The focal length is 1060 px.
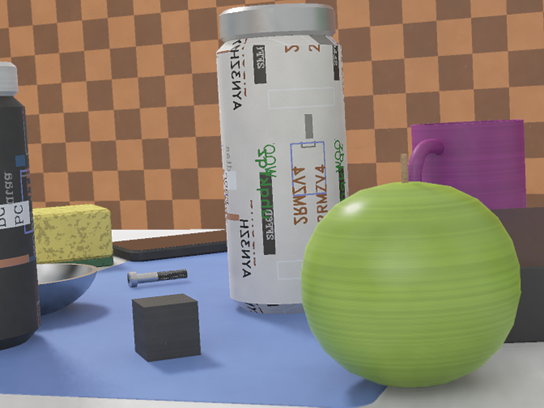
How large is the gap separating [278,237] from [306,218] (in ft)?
0.054

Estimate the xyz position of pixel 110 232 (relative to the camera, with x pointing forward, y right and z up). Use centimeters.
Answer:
(72.1, -11.0, -2.0)

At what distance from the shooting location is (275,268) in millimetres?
509

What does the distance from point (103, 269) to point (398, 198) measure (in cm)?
39.2

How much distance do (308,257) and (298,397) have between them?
48mm

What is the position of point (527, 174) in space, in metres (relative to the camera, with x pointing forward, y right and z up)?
(1.008, 0.245, 0.028)

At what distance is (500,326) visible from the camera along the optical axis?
0.351 metres

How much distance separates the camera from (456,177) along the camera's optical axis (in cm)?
73.2

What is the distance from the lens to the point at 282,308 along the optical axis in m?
0.513

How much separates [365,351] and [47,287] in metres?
0.228

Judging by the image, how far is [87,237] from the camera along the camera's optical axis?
0.715 meters

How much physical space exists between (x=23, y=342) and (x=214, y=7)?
2.313ft

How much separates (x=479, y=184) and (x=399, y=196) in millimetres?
388

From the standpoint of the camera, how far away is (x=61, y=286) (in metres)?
0.531

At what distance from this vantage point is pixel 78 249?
713mm

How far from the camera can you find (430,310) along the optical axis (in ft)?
1.105

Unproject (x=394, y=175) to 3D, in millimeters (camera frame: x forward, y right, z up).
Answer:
(1063, 124, 29)

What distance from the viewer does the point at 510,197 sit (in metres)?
0.737
